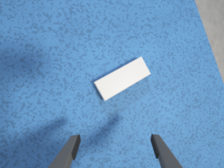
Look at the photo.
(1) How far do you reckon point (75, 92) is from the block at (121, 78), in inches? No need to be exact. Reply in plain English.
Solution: Between point (75, 92) and the block at (121, 78), the distance is 3 in.
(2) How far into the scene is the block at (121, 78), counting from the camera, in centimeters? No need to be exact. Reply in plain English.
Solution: Measured from the camera, the block at (121, 78) is 18 cm away.
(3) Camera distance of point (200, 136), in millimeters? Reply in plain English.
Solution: Point (200, 136) lies at roughly 207 mm from the camera.
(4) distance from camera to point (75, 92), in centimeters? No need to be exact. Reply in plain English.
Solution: From the viewpoint of this photo, point (75, 92) is 18 cm away.
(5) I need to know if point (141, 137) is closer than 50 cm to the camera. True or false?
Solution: true
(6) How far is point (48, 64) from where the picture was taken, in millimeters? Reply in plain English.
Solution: The camera sees point (48, 64) at a depth of 179 mm.
